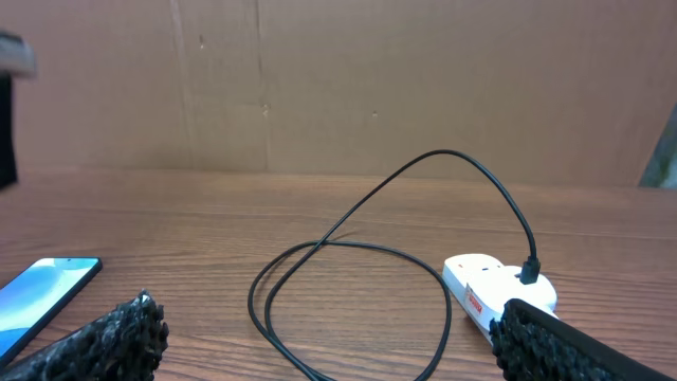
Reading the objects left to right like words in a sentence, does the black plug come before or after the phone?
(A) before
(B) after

B

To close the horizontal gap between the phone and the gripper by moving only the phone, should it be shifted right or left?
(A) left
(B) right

B

